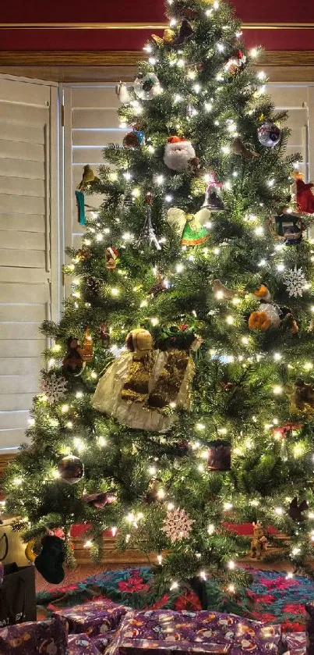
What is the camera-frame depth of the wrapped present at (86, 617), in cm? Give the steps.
Edges: (53, 614), (129, 609)
Physical size parallel to the image plane ~ 20.8 cm
Size in the image = sqrt((129 - 53)**2 + (614 - 609)**2) = 76 px
Focal length ~ 620 px
Distance from the camera = focal length * physical size / size in the image = 620 * 20.8 / 76 = 169.7 cm
